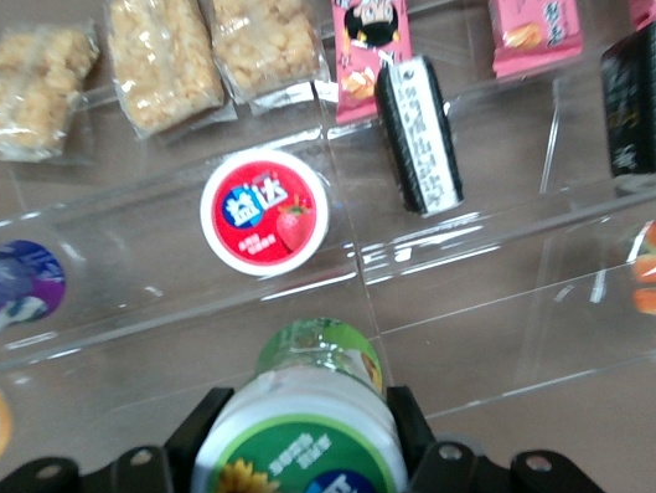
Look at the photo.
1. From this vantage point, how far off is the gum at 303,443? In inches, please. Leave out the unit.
4.5
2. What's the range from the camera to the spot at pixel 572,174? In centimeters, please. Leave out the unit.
36.1
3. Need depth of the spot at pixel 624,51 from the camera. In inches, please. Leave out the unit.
9.3
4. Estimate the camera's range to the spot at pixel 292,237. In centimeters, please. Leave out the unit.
20.6
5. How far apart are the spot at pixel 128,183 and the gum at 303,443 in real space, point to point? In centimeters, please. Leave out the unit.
31.7
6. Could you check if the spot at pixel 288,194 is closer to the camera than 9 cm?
No.
